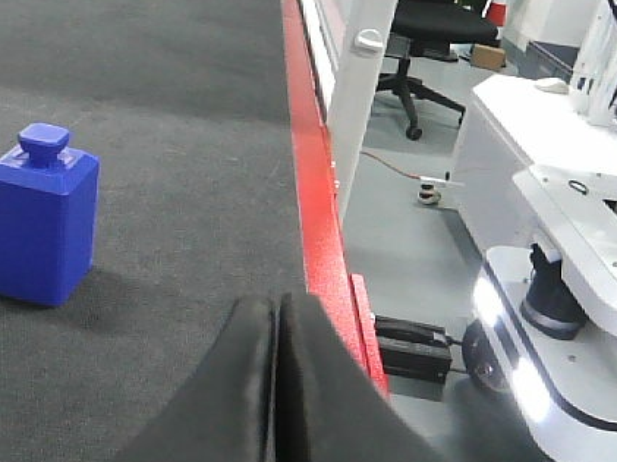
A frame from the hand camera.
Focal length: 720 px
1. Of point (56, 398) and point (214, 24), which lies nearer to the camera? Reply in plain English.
Looks like point (56, 398).
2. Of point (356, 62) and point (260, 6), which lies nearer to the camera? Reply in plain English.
Looks like point (356, 62).
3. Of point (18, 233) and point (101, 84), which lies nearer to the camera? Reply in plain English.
Looks like point (18, 233).
